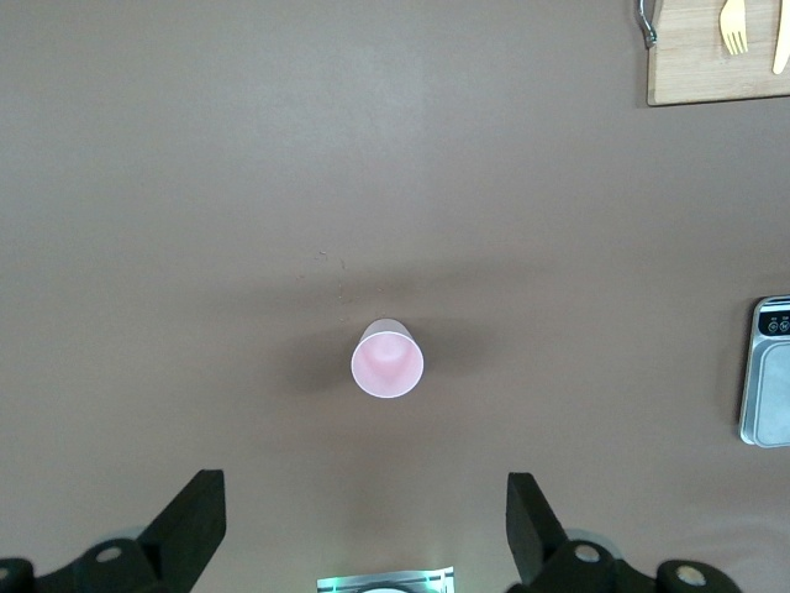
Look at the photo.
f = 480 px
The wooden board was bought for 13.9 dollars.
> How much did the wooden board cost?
The wooden board cost 13.9 dollars.
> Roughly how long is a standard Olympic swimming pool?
50 metres
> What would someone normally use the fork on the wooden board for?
Eating food
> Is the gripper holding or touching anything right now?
No, nothing
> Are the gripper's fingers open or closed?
The gripper is open, with its two fingers wide apart.
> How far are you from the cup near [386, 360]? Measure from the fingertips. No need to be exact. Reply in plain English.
roughly 16 in
